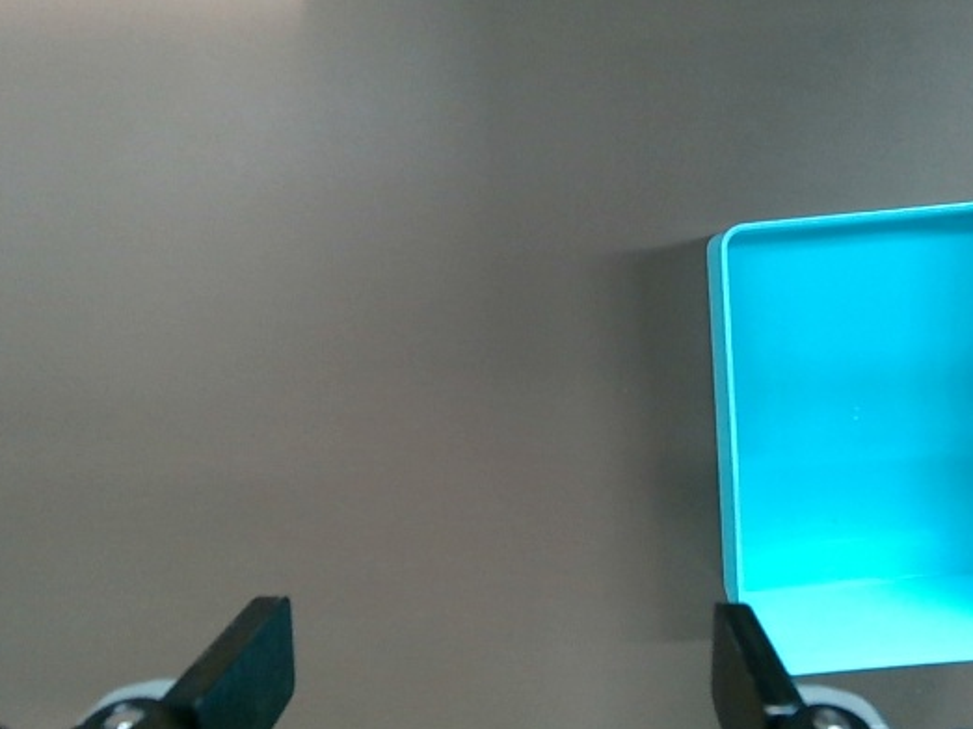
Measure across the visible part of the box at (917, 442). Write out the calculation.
Real size ~ 32.8 cm
Edges: (906, 209), (929, 664)
Size in pixels = sqrt((929 - 906)**2 + (664 - 209)**2) = 456 px
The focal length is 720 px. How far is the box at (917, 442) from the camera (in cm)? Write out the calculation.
Distance from the camera = focal length * real size / size in pixels = 720 * 32.8 / 456 = 51.8 cm
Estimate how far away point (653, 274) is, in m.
0.555
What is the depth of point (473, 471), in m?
0.587
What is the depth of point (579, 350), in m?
0.567
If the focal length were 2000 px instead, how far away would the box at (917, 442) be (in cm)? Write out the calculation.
Distance from the camera = focal length * real size / size in pixels = 2000 * 32.8 / 456 = 143.9 cm
